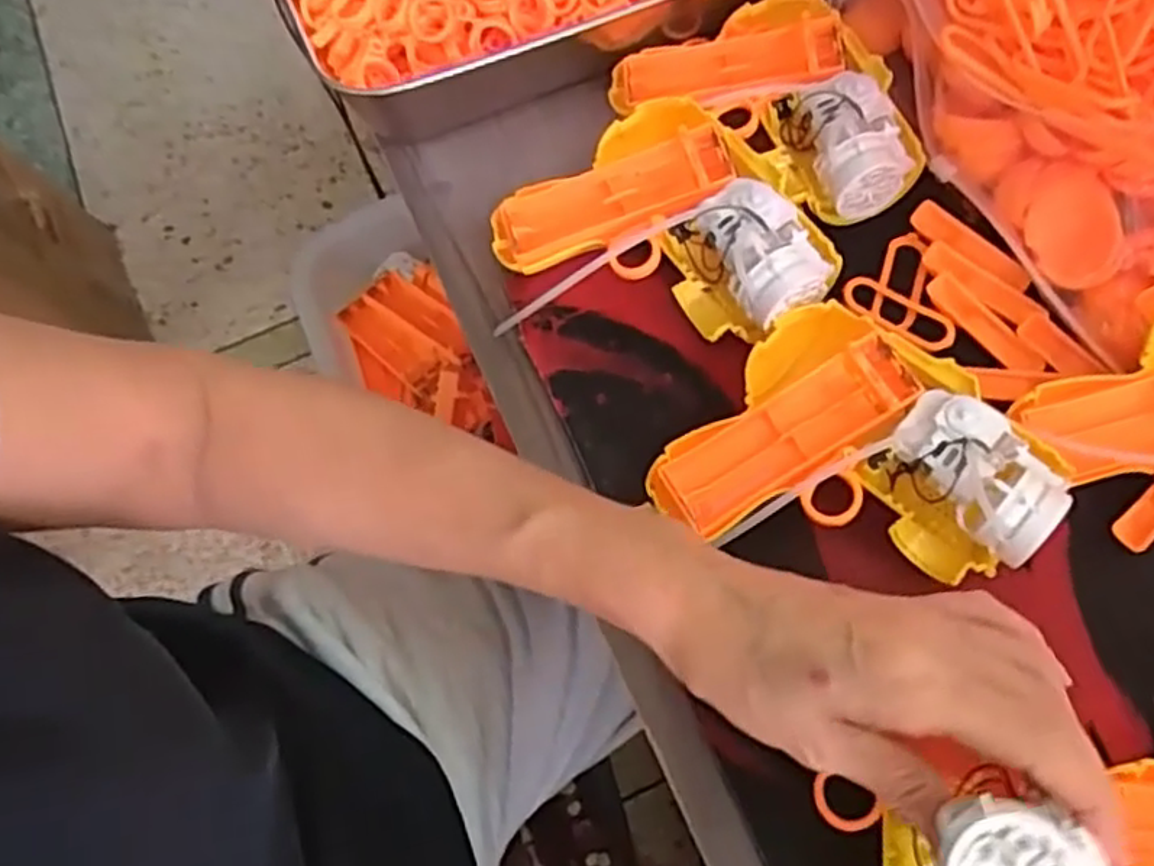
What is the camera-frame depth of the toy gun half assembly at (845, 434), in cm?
35.7
